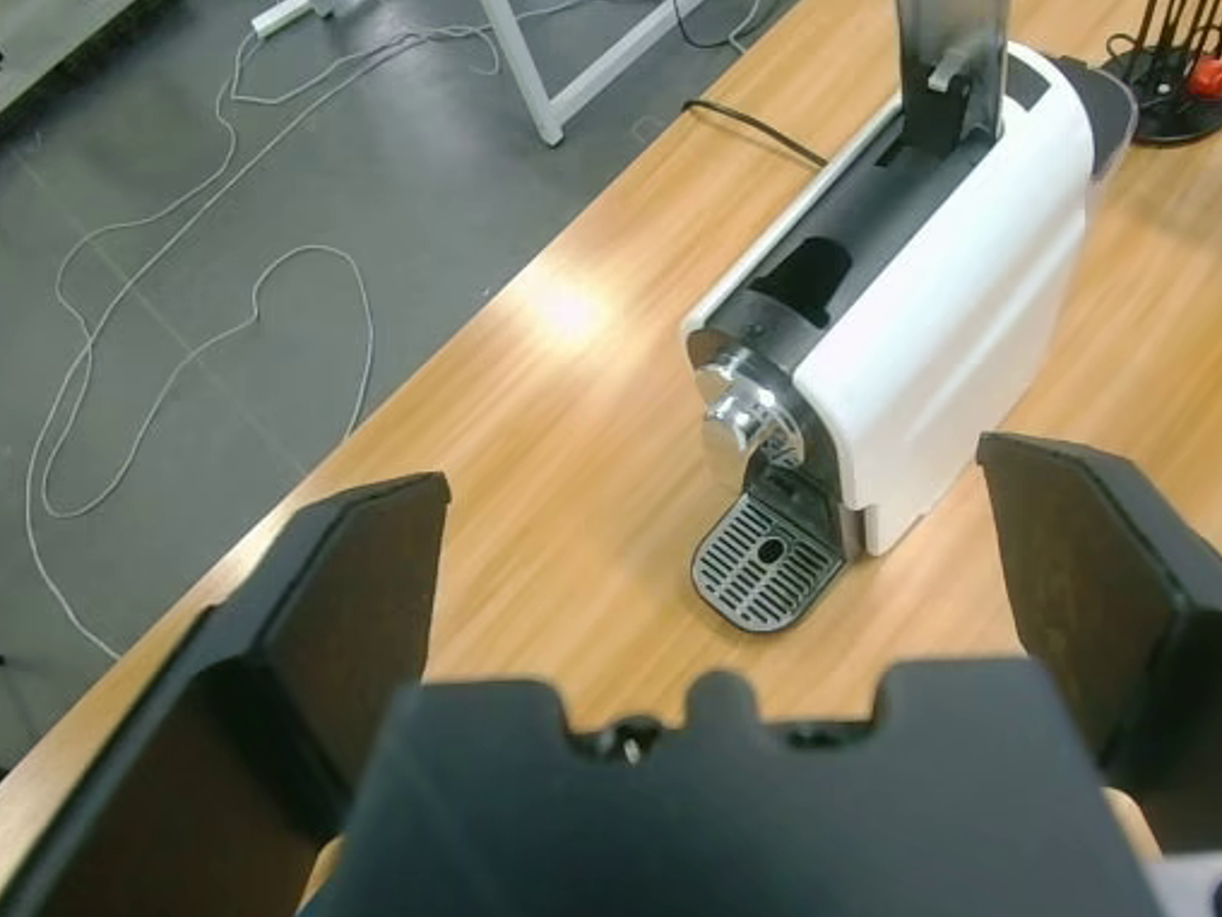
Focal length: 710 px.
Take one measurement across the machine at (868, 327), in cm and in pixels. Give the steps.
Physical size ≈ 32.0 cm
Edge pixels: (726, 617), (1009, 43)
Apparent size = √((1009 - 726)² + (617 - 43)²) = 640 px
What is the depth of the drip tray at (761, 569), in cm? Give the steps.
Physical size ≈ 8.1 cm
Edge pixels: (714, 530), (810, 607)
Apparent size = √((810 - 714)² + (607 - 530)²) = 123 px
Depth = focal length · physical size / apparent size = 710 · 8.1 / 123 = 46.8 cm
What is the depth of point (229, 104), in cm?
225.9
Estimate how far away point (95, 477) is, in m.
1.732
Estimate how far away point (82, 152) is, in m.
2.346
